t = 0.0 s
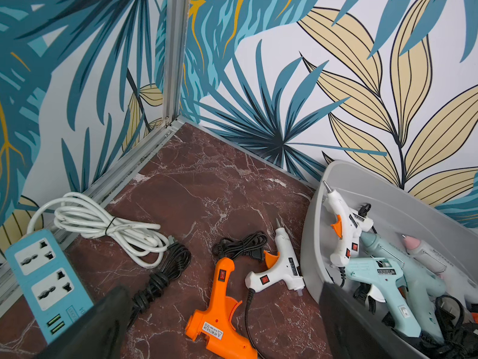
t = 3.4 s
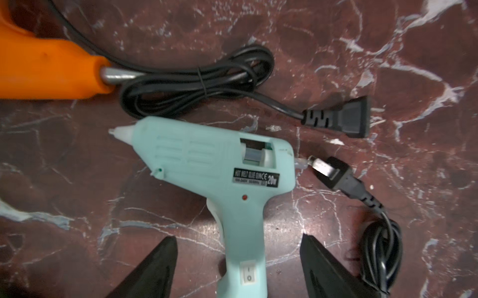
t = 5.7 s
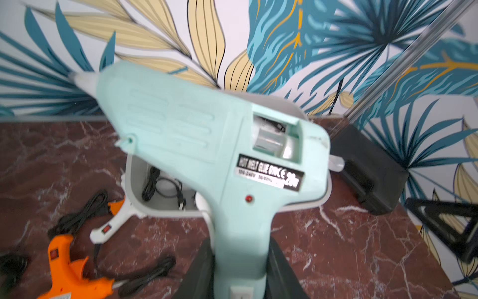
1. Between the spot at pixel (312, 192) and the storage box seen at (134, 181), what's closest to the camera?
the spot at pixel (312, 192)
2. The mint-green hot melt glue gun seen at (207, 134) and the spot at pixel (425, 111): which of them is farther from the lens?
the spot at pixel (425, 111)
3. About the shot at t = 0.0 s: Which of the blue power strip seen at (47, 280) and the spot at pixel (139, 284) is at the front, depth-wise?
the blue power strip seen at (47, 280)
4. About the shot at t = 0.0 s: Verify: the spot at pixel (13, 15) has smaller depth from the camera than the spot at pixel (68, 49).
yes
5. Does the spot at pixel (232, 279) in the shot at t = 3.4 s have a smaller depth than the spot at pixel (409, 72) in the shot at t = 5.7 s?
yes
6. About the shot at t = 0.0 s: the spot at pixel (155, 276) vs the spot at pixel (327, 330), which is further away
the spot at pixel (155, 276)
